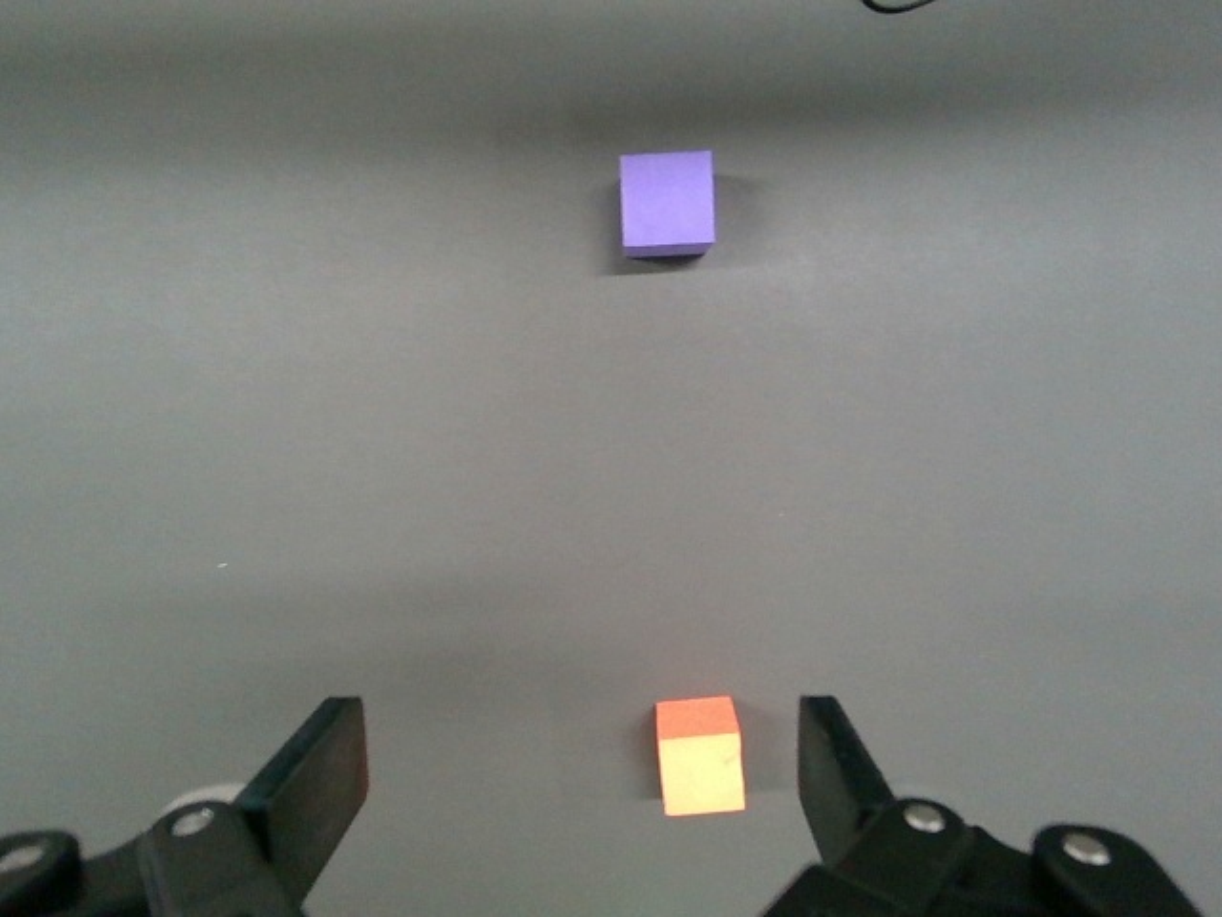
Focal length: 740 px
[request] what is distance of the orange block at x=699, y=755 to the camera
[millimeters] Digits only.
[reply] 550
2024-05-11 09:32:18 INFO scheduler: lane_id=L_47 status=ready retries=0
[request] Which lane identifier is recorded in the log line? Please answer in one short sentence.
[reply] The recorded lane identifier is L_47.
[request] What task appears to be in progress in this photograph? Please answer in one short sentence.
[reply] A gripper appears to be positioned to pick up a small block.
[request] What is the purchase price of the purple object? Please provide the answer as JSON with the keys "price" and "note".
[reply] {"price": null, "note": "The price cannot be determined from the photograph."}
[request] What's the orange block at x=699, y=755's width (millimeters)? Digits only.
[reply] 63
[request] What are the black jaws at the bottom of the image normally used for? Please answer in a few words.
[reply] Grasping and holding objects.
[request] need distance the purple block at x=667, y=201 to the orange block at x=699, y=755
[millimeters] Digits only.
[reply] 399
